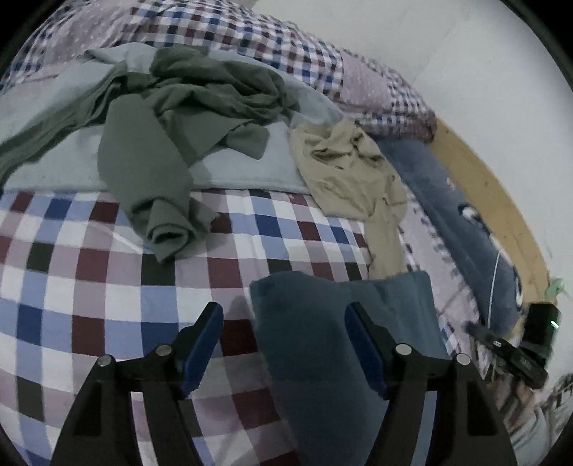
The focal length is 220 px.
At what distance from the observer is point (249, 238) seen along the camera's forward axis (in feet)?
0.607

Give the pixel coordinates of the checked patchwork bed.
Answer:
(90, 305)

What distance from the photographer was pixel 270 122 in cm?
29.7

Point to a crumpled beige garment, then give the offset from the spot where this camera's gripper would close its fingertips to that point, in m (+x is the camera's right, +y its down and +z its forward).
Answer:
(351, 172), offset (0.106, -0.150, 0.179)

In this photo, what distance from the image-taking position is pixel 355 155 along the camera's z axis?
354 millimetres

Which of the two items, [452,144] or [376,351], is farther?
[452,144]

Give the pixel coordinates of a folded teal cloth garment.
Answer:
(340, 324)

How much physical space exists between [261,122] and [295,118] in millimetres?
95

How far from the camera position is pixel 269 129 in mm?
284

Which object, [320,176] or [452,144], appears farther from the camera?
[452,144]

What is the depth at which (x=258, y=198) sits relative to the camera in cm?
21.9

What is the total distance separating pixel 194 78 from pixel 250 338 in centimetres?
32.4

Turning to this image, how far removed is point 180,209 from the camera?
0.429ft

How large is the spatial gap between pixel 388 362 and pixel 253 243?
14.1 cm

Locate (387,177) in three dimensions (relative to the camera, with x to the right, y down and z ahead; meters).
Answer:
(0.205, -0.138, 0.379)

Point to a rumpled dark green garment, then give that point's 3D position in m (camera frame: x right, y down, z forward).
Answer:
(186, 108), at (-0.112, -0.164, 0.201)

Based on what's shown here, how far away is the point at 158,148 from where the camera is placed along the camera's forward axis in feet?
0.448

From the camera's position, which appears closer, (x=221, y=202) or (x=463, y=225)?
(x=221, y=202)

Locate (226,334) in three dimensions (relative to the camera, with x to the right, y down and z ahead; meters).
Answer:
(-0.036, 0.055, 0.131)

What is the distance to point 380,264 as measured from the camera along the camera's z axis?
28.3cm

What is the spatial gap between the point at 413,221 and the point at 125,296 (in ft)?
2.143
